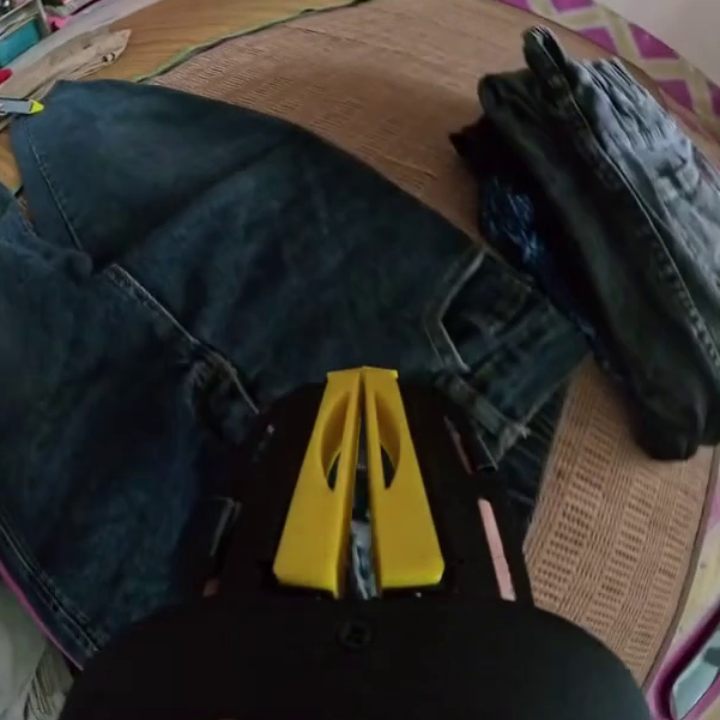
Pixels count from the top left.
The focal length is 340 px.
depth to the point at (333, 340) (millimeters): 223
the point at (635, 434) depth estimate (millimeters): 241
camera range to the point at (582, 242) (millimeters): 224
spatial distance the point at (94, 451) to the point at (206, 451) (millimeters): 90
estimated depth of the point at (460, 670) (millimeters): 37
